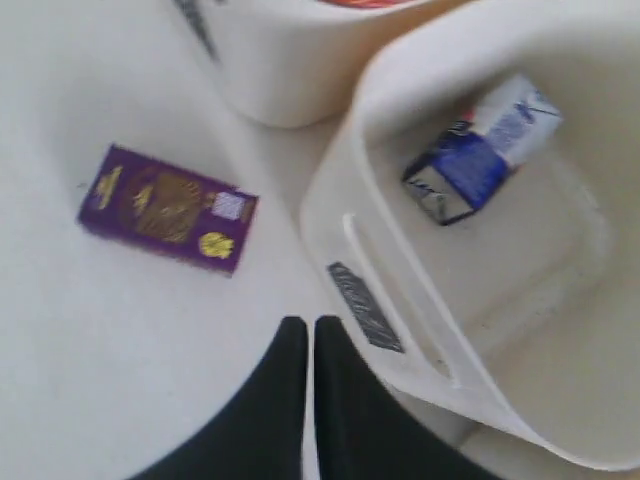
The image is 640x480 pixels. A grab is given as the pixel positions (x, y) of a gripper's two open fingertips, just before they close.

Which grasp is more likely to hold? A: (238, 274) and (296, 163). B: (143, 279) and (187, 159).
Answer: B

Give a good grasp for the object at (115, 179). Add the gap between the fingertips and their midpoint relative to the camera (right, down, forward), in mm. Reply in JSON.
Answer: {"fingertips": [[151, 276], [194, 165]], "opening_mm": 71, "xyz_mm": [-85, 0, 291]}

